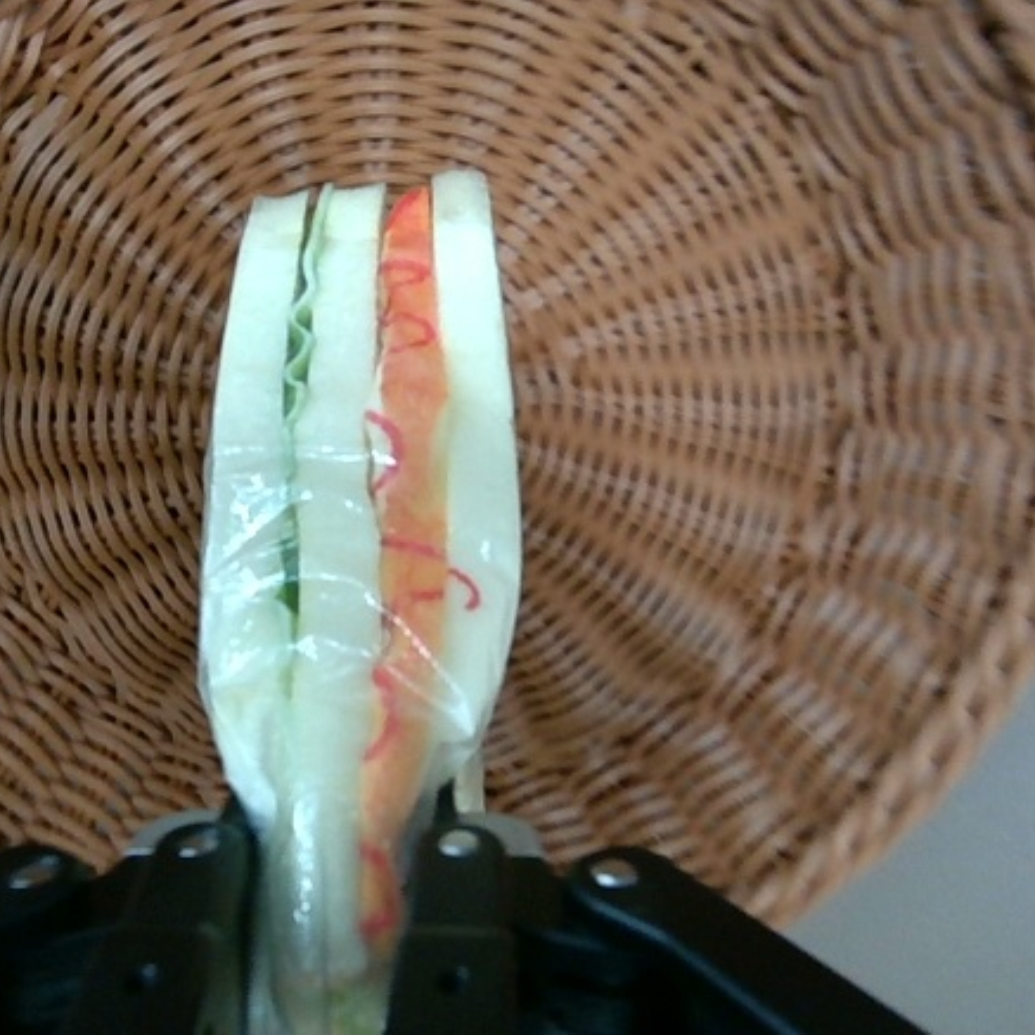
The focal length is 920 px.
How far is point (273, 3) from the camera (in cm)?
20.2
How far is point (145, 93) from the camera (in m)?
0.207
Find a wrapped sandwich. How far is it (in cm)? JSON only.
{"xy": [354, 607], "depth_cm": 14.2}
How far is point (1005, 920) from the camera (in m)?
0.268
